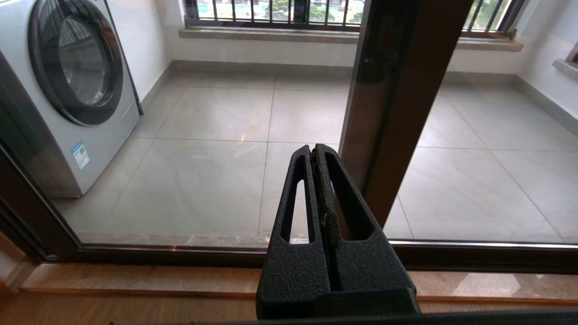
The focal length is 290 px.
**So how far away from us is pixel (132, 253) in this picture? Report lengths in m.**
1.078

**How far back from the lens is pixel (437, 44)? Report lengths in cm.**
48.8

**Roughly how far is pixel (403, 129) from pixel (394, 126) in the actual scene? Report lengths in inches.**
1.0

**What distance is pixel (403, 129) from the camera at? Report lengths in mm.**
611

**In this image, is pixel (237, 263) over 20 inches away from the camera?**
yes

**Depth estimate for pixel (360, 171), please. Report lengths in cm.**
70.2

